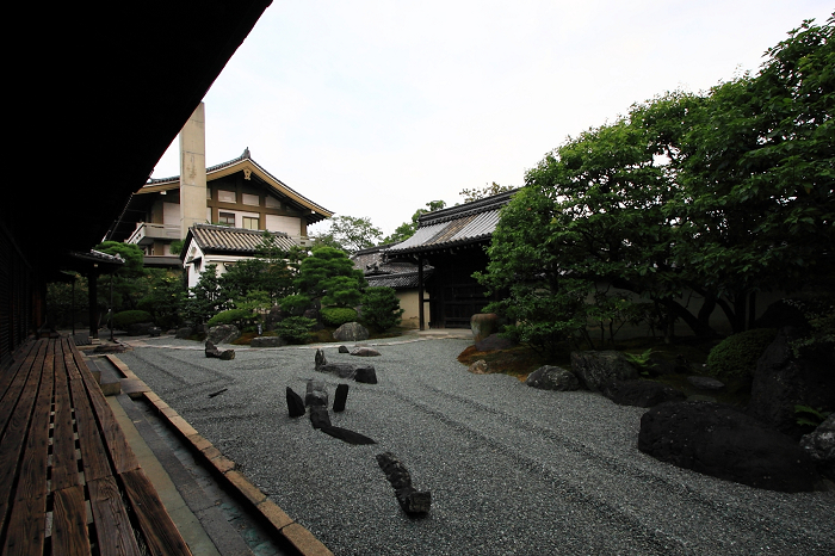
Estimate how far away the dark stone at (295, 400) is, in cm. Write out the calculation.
Opposite edges: (288, 386), (294, 417)
Actual span ≈ 39.6 cm
Span in the image = √((294 - 288)² + (417 - 386)²) = 32 px
Focal length ≈ 380 px
Distance = focal length × actual span / span in the image = 380 × 39.6 / 32 = 470.2 cm
